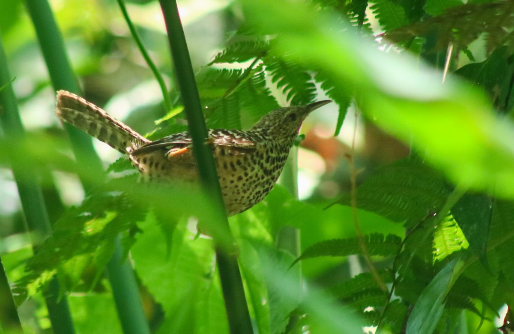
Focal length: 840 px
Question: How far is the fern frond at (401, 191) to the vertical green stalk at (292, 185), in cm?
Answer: 16.2 cm

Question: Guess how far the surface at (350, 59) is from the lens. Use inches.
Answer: 10.7 in

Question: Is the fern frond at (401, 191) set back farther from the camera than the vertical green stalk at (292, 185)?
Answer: no

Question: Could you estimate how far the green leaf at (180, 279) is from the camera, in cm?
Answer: 63.4 cm

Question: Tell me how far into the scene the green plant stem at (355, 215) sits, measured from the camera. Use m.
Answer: 0.528 m

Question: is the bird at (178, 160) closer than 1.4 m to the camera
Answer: yes

